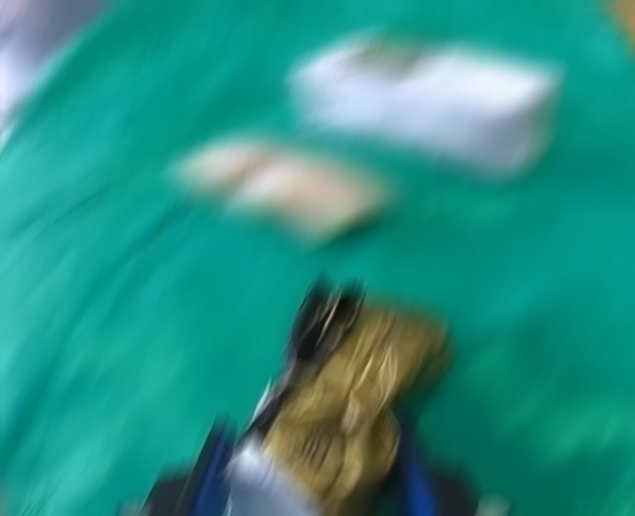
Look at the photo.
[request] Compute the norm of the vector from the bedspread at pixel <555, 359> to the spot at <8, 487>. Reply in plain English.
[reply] About 0.221 m apart.
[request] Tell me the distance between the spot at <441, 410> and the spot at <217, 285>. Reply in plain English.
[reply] About 0.103 m.
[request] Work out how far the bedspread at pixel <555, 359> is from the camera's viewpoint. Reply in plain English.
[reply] I'd estimate 0.125 m.
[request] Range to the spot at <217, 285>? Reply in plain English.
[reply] Looks like 0.179 m.
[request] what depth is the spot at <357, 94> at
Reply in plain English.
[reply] It's 0.205 m away.
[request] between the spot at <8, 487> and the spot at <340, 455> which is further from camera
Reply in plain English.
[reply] The spot at <8, 487>, I'd say.
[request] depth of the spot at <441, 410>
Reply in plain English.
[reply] The spot at <441, 410> sits about 0.124 m away.
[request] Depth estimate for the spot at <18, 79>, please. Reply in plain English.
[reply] Depth: 2.072 m.
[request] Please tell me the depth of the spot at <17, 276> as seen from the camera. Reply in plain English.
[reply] The depth is 0.227 m.
